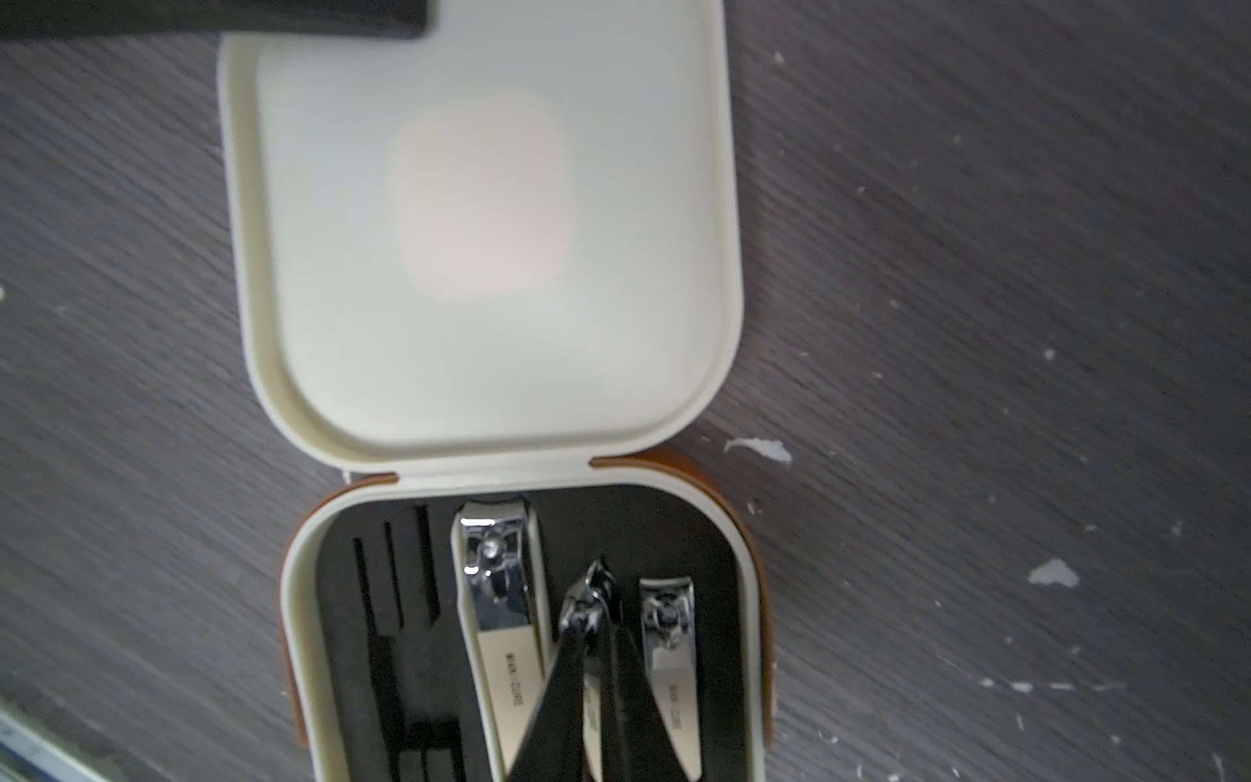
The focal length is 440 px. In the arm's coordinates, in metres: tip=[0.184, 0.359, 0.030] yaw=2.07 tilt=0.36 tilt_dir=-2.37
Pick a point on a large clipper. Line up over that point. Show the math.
Large clipper: at (500, 594)
Spot straight below the gripper: (613, 642)
Error right in the picture ≈ -0.023 m
Error up in the picture ≈ 0.012 m
Picture right, in the arm's axes = (cos(yaw), sin(yaw)) = (cos(2.07), sin(2.07)) = (-0.479, 0.878)
Picture up, in the arm's axes = (-sin(yaw), cos(yaw)) = (-0.878, -0.479)
Move = error right · picture right + error up · picture up = -0.023 · (-0.479, 0.878) + 0.012 · (-0.878, -0.479) = (0.000, -0.026) m
Target = tip + move = (0.184, 0.359) + (0.000, -0.026) = (0.184, 0.333) m
Length of the move = √(0.000² + (-0.026)²) = 0.026 m
Lined up to begin with (within 0.02 m)? 0.026 ≥ 0.02, so no
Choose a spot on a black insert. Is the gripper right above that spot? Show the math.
Black insert: at (379, 643)
Spot straight below the gripper: (613, 642)
Error right in the picture ≈ -0.054 m
Error up in the picture ≈ -0.003 m
Picture right, in the arm's axes = (cos(yaw), sin(yaw)) = (cos(2.07), sin(2.07)) = (-0.479, 0.878)
Picture up, in the arm's axes = (-sin(yaw), cos(yaw)) = (-0.878, -0.479)
Move = error right · picture right + error up · picture up = -0.054 · (-0.479, 0.878) + (-0.003) · (-0.878, -0.479) = (0.029, -0.046) m
Target = tip + move = (0.184, 0.359) + (0.029, -0.046) = (0.213, 0.313) m
Length of the move = √(0.029² + (-0.046)²) = 0.054 m
Lined up (within 0.02 m)? 0.054 ≥ 0.02, so no
